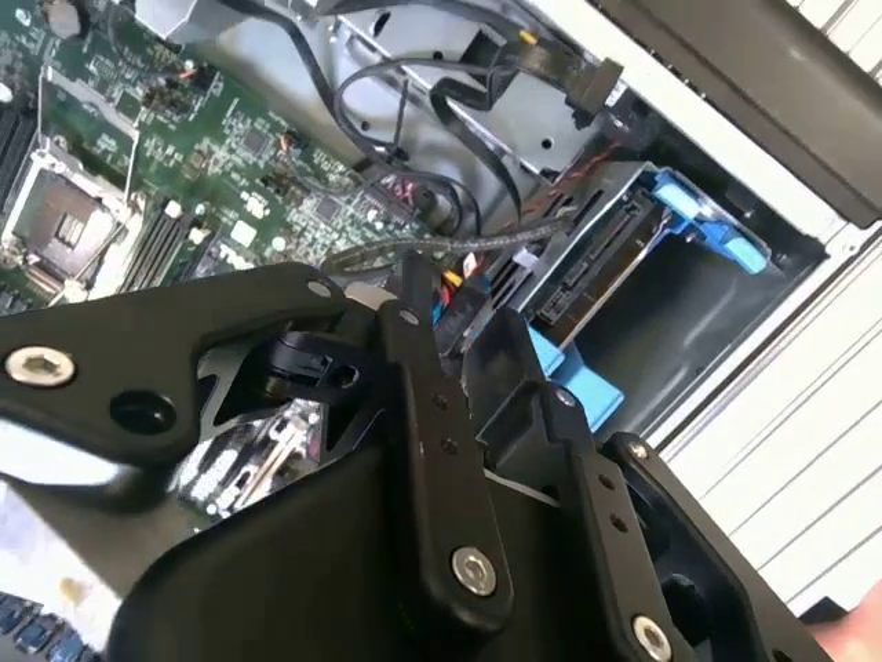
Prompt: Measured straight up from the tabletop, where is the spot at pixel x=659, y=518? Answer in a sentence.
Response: Its height is 10.2 in.

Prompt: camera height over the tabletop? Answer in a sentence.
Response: The camera is at 13.8 in.

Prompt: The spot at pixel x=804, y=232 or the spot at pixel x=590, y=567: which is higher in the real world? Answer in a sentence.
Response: It's the spot at pixel x=590, y=567.

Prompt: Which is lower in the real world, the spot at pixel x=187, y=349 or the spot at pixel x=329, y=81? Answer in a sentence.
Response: The spot at pixel x=329, y=81 is lower.

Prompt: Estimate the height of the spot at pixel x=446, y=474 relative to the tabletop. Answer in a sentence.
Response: It's 11.2 in up.

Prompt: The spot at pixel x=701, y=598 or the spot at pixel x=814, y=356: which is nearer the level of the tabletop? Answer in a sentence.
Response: It's the spot at pixel x=814, y=356.

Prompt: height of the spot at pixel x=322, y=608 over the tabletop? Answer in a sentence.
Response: Its height is 12.0 in.

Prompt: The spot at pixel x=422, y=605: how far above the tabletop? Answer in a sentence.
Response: Its height is 11.9 in.

